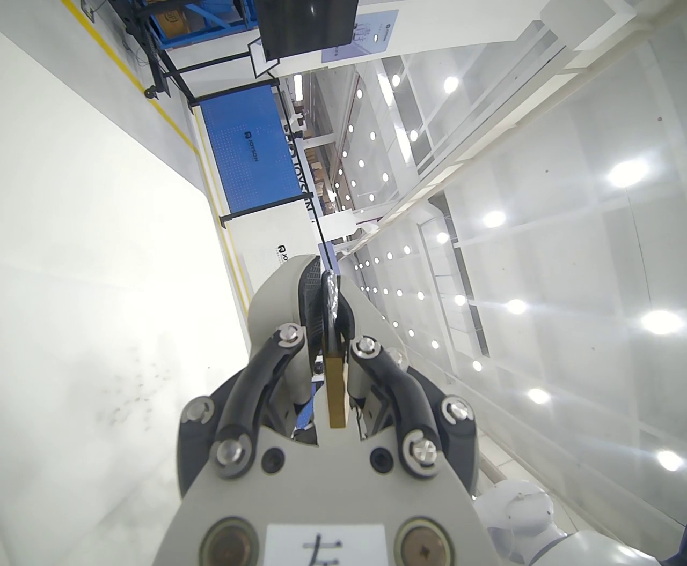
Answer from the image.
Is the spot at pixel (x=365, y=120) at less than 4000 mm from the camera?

No

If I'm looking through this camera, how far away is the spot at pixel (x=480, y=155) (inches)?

~161.0 in

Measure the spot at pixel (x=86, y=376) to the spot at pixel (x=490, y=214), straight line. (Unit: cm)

~507.1 cm

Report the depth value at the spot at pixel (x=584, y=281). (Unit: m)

~3.161 m

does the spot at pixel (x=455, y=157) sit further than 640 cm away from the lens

No

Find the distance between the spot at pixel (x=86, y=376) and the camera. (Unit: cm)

~20.7 cm

